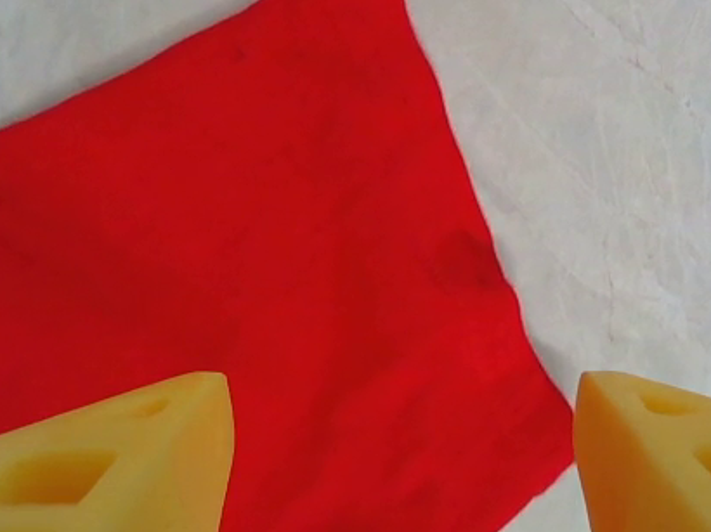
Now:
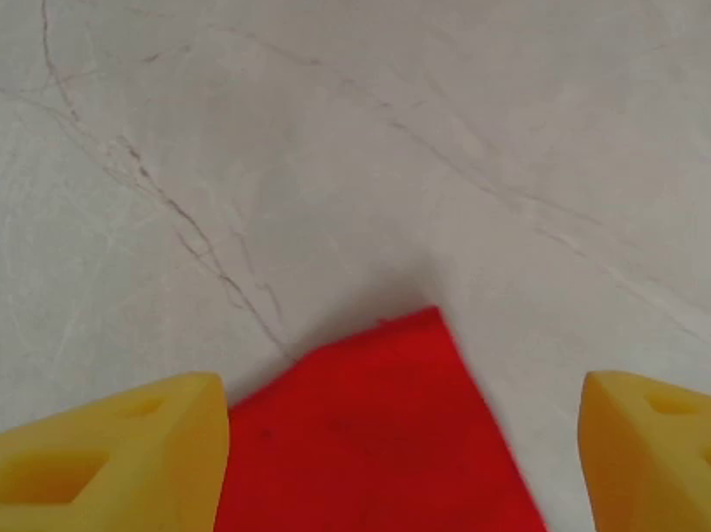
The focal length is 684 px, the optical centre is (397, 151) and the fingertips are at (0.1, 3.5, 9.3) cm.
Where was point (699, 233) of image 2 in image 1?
out of view
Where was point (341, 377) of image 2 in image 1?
[305, 11]
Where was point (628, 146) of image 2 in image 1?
out of view
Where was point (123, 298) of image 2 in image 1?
out of view
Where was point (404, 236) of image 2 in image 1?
out of view
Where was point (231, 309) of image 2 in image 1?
out of view
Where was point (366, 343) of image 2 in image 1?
out of view
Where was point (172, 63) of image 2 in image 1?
out of view
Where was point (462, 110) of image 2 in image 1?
out of view
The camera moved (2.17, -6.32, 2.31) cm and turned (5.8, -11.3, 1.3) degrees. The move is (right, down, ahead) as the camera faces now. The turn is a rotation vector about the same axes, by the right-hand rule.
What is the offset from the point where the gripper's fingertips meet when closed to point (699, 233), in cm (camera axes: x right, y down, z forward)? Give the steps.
Match in image 1: out of view, so can't triangulate
Depth by eye ≈ 16.5 cm
Right of the camera = (x - centre x) · depth / focal length = (699 - 397) · 16.5 / 684 = 7.3 cm
Down from the camera = (y - centre y) · depth / focal length = (233 - 151) · 16.5 / 684 = 2.0 cm
From the fingertips = (right, down, depth) - fingertips = (7.3, 2.0, 16.5) - (0.1, 3.5, 9.3) = (7.2, -1.5, 7.2) cm
Between the fingers? no
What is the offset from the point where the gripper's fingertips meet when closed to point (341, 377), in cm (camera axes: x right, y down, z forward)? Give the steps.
Match in image 1: (305, 11)
Lens distortion: small
Corrected for the turn = (305, 11) rotated by (-5.8, 11.3, -1.3) degrees = (439, 83)
Disparity in y = 83 - 377 = -294 px
Pixels from centre = 83 - 151 = -68 px
Depth = (focal length · move down - pixels from centre · move ahead) / disparity = (684 · (-6.32) - (-68) · 2.31) / (-294) = (-4322.88 - (-157.08)) / (-294) = -4165.8 / (-294) = 14.2 cm
Right of the camera = (x - centre x) · depth / focal length = (341 - 397) · 14.2 / 684 = -1.2 cm
Down from the camera = (y - centre y) · depth / focal length = (377 - 151) · 14.2 / 684 = 4.7 cm
From the fingertips = (right, down, depth) - fingertips = (-1.2, 4.7, 14.2) - (0.1, 3.5, 9.3) = (-1.3, 1.2, 4.9) cm
Between the fingers? no
